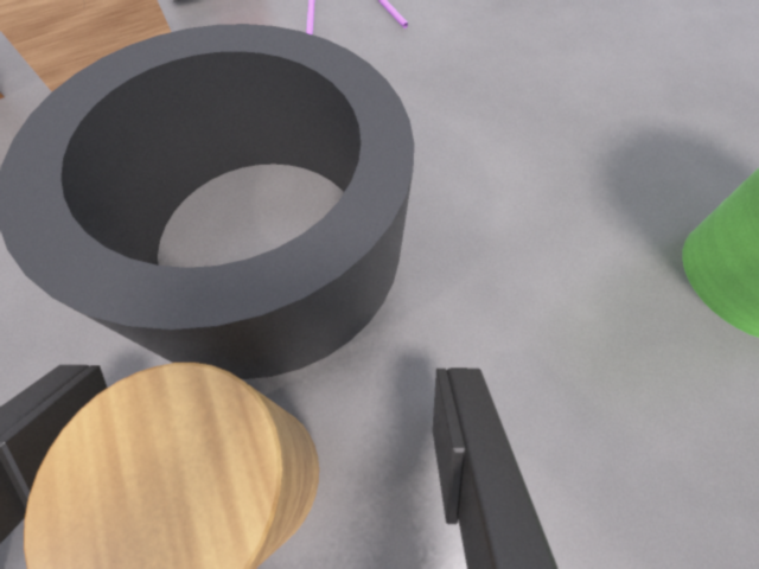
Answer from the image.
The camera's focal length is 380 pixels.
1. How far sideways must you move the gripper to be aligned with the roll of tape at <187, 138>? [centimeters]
left by 4.4 cm
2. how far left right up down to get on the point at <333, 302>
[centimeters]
right by 1.5 cm, up by 2.2 cm
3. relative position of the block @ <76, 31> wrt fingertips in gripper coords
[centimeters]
left by 8.4 cm, up by 9.4 cm, forward by 8.2 cm
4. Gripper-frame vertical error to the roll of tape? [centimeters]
up by 5.9 cm
